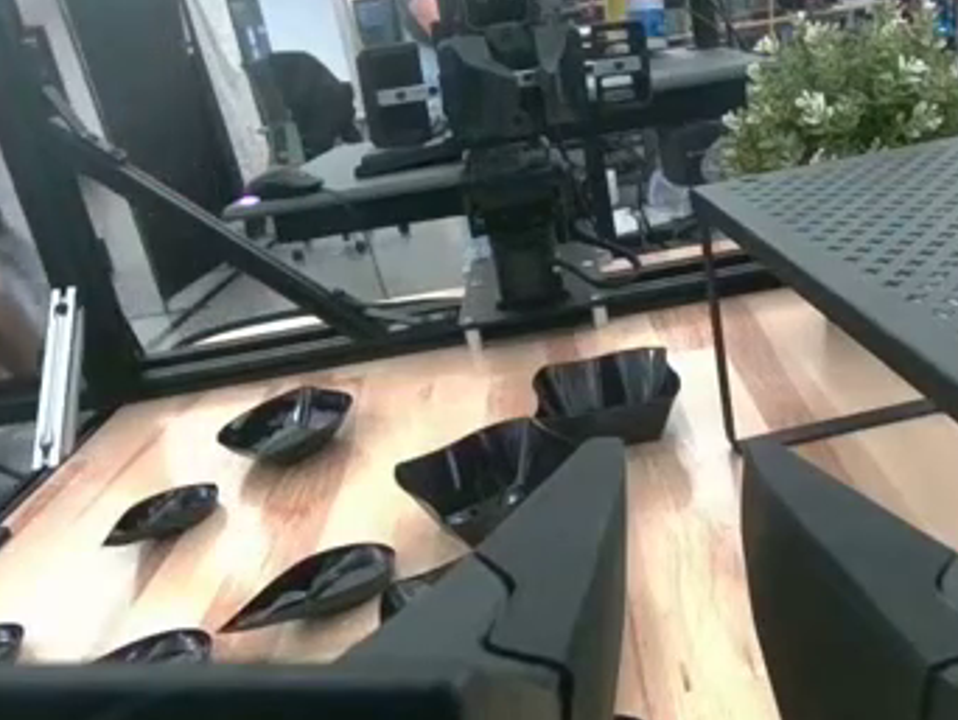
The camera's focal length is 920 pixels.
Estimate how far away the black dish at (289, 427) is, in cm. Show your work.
Physical span ≈ 8.4 cm
Edge pixels: (237, 453), (352, 395)
Span in pixels = √((352 − 237)² + (453 − 395)²) = 129 px
Distance = focal length × physical span ÷ span in pixels = 920 × 8.4 ÷ 129 = 59.9 cm
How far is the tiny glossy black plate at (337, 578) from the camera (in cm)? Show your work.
Physical span ≈ 6.9 cm
Edge pixels: (247, 603), (394, 566)
Span in pixels = √((394 − 247)² + (603 − 566)²) = 152 px
Distance = focal length × physical span ÷ span in pixels = 920 × 6.9 ÷ 152 = 41.8 cm
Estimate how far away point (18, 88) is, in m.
0.67
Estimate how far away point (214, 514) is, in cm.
55.3
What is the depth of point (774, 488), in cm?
9.2
